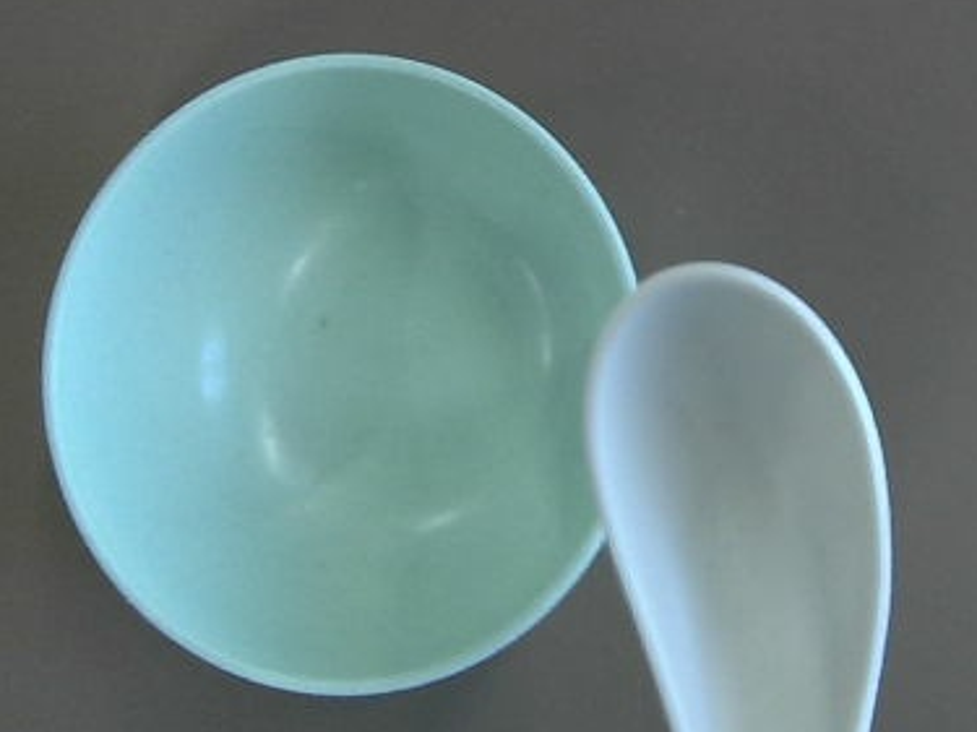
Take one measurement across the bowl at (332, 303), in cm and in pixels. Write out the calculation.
True size ≈ 13.4 cm
Edge pixels: (293, 687), (369, 56)
Size in pixels = √((369 - 293)² + (687 - 56)²) = 636 px
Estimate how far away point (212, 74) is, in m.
0.32
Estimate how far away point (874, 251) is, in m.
0.29
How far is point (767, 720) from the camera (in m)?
0.15
